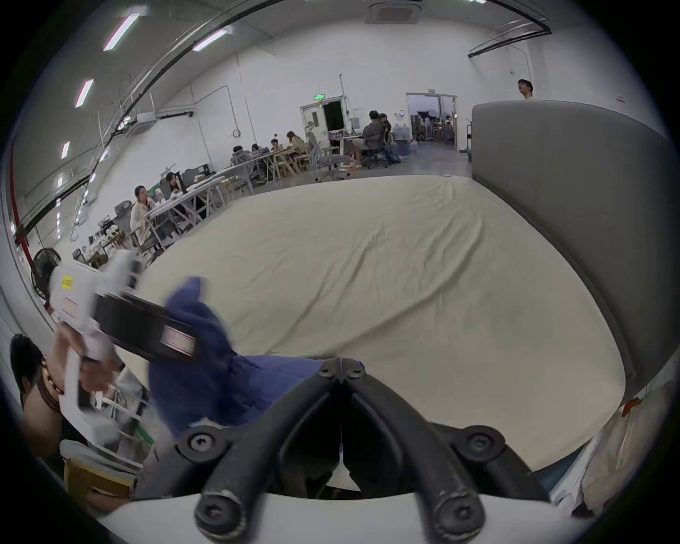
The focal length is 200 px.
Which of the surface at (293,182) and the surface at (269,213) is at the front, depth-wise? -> The surface at (269,213)
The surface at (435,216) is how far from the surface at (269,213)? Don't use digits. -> Eighty-three centimetres
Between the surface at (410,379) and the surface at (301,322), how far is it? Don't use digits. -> Twenty-four centimetres
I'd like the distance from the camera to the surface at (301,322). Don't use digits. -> Forty-one centimetres
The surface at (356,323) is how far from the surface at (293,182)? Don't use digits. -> Four hundred forty-seven centimetres
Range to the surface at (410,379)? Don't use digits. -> Twenty-eight centimetres
